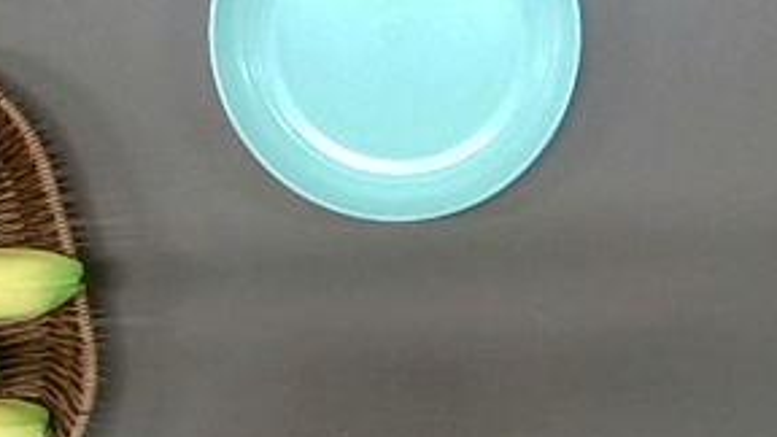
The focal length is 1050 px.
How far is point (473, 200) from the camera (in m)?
0.565
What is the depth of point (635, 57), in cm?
57.2
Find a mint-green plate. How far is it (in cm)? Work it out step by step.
Location: (392, 6)
Opposite edges: (211, 33), (581, 33)
Size in pixels = 581 - 211 = 370 px
Actual size ≈ 19.6 cm
Distance = focal length · actual size / size in pixels = 1050 · 19.6 / 370 = 55.6 cm
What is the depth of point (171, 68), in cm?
58.7
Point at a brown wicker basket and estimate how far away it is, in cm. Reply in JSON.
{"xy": [9, 206], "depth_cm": 58.9}
